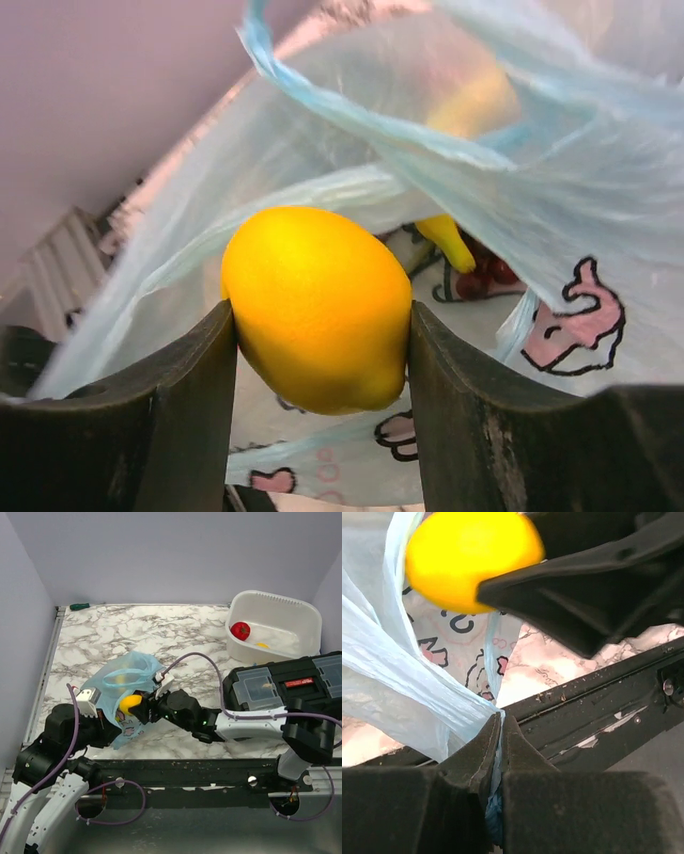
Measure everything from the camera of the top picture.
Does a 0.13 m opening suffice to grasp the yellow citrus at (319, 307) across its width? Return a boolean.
True
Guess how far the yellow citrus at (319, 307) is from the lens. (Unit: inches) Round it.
Maybe 5 in.
